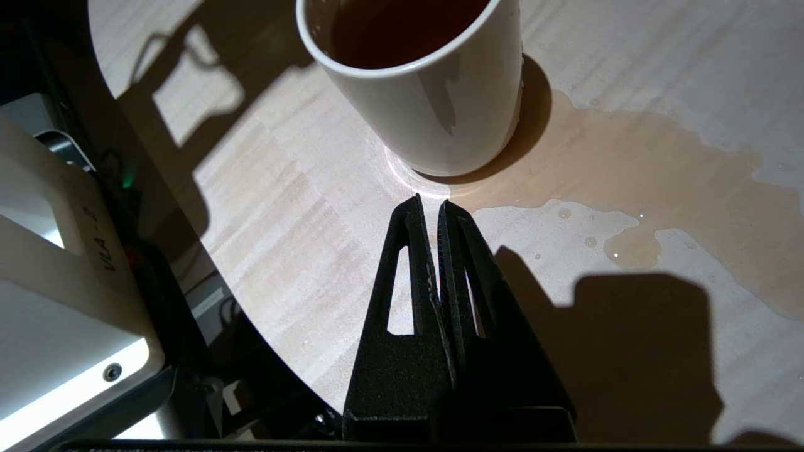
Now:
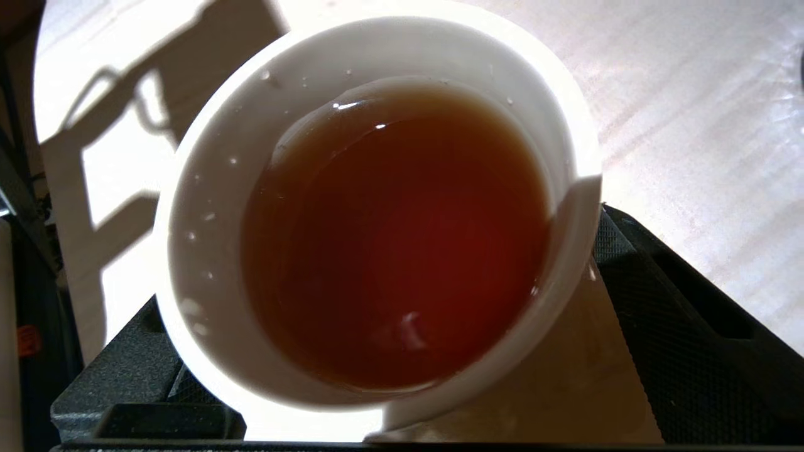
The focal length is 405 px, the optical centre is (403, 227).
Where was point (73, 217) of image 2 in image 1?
[158, 143]
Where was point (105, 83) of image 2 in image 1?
[158, 43]
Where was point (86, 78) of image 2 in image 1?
[140, 44]
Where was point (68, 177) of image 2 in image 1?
[146, 117]
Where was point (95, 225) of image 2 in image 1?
[178, 143]
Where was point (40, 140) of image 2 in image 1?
[115, 98]
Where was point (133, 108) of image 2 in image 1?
[186, 56]
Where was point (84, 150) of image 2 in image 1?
[155, 95]
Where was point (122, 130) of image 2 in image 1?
[181, 74]
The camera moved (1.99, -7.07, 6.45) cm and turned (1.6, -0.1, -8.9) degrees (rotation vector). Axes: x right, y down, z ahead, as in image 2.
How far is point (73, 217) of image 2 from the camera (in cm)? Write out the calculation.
In image 1: (158, 143)
Lens distortion: small
Corrected for the turn = (158, 143) rotated by (-1.6, 0.1, 8.9) degrees = (176, 118)
Parallax in x = 176 − 73 = 103 px
Pixels from centre = 176 − 403 = -227 px
Depth = (focal length × move right − pixels from centre × move ahead) ÷ parallax = (405 × 1.99 − (-227) × 6.45) ÷ 103 = (805.95 − (-1464.15)) ÷ 103 = 2270.1 ÷ 103 = 22.0 cm
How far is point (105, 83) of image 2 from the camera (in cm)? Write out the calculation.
In image 1: (158, 43)
Lens distortion: small
Corrected for the turn = (158, 43) rotated by (-1.6, 0.1, 8.9) degrees = (192, 22)
Parallax in x = 192 − 105 = 87 px
Pixels from centre = 192 − 403 = -211 px
Depth = (focal length × move right − pixels from centre × move ahead) ÷ parallax = (405 × 1.99 − (-211) × 6.45) ÷ 87 = (805.95 − (-1360.95)) ÷ 87 = 2166.9 ÷ 87 = 24.9 cm
